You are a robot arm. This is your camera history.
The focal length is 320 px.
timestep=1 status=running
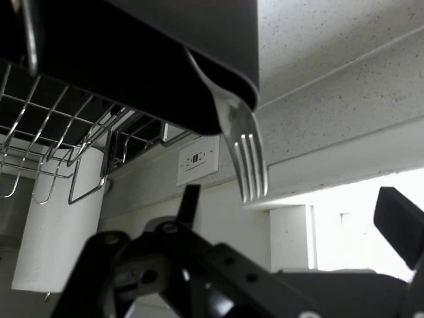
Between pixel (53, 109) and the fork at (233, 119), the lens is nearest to the fork at (233, 119).
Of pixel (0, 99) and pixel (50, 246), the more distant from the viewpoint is pixel (50, 246).
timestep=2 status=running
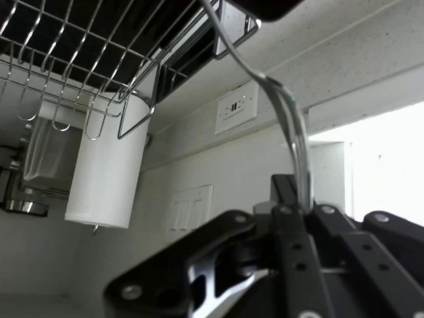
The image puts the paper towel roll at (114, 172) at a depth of 66 centimetres.
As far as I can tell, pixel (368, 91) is 40 centimetres from the camera.
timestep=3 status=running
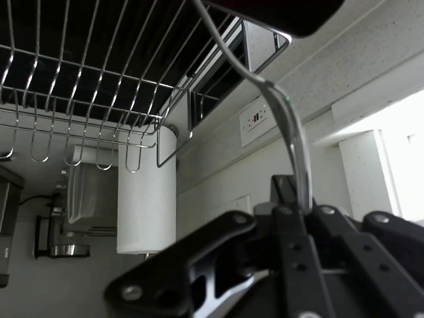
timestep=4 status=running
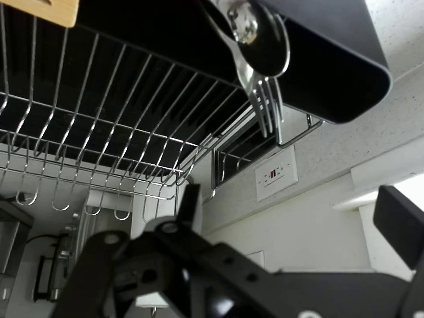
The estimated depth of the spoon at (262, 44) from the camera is 17 centimetres.
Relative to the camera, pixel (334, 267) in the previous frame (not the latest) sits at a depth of 10 centimetres.
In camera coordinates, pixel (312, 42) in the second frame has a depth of 50 centimetres.
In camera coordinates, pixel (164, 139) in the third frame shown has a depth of 73 centimetres.
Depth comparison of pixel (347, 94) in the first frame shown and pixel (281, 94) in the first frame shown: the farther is pixel (281, 94) in the first frame shown.
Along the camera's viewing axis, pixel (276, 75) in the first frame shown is 45 centimetres out.
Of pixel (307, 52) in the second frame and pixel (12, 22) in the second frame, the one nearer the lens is pixel (12, 22) in the second frame.
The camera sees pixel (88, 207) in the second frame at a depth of 63 centimetres.
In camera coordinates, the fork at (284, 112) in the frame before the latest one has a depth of 13 centimetres.
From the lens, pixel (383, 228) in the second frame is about 11 centimetres away.
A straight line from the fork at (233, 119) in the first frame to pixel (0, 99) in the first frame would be 33 centimetres long.
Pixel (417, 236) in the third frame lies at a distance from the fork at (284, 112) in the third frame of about 7 centimetres.
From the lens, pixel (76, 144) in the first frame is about 49 centimetres away.
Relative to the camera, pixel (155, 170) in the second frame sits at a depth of 92 centimetres.
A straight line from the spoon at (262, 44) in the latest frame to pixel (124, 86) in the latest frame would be 24 centimetres long.
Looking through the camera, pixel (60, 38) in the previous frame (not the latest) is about 38 centimetres away.
